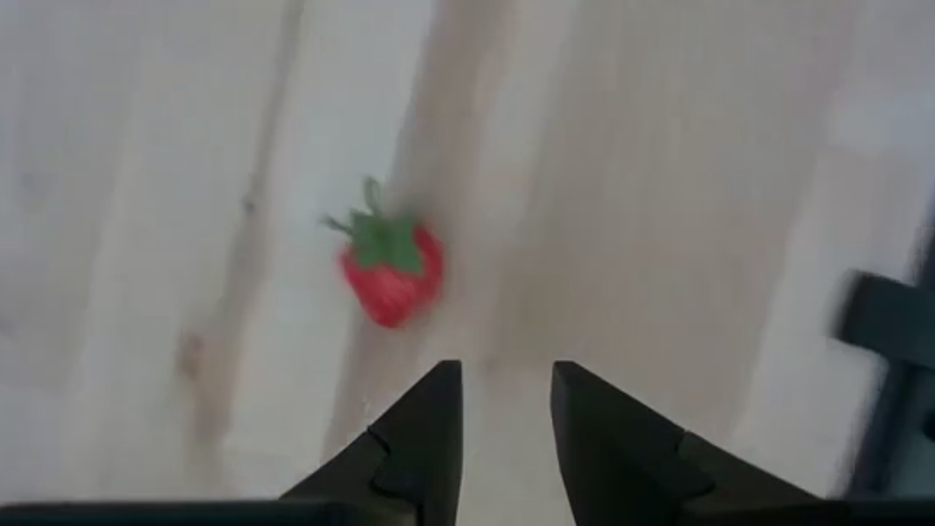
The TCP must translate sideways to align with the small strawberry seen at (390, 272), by 32 mm to the left.
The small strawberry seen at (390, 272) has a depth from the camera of 167 mm.
